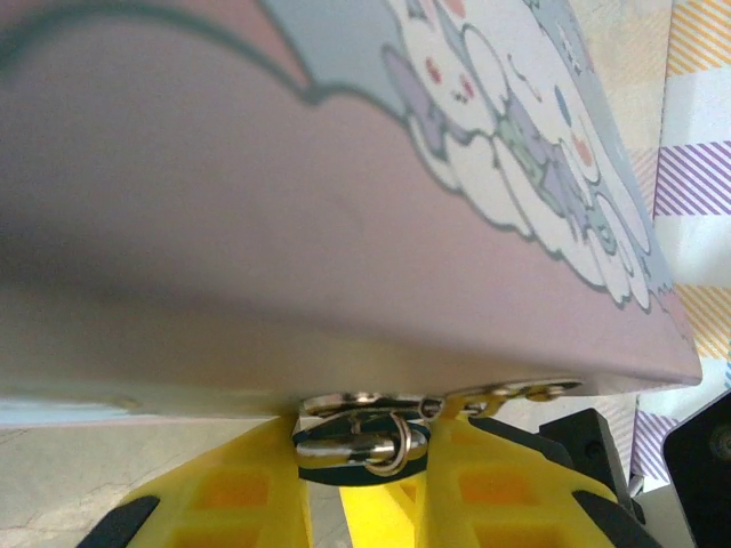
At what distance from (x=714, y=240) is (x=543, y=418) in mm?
390

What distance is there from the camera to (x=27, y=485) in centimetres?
11.1

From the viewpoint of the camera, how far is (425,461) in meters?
0.073

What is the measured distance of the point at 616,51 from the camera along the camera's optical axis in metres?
0.387

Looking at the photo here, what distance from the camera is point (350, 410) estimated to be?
2.76 inches

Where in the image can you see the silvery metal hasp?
[366,402]

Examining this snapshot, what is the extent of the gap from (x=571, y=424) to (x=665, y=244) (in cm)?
53.0

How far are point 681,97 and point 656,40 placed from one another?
13.0 centimetres

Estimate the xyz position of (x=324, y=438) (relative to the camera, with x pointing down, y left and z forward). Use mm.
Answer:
(25, 5, 69)

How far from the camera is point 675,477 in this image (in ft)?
0.421

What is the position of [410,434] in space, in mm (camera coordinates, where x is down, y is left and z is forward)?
(25, -8, 71)

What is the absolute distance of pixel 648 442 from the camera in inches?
23.56

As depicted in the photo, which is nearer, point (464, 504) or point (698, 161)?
point (464, 504)

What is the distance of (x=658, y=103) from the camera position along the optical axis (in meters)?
0.498

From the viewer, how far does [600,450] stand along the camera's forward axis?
155 millimetres

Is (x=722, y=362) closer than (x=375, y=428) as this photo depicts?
No

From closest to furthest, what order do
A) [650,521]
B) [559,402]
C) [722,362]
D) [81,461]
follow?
[81,461], [650,521], [559,402], [722,362]

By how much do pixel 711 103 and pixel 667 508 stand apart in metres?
0.589
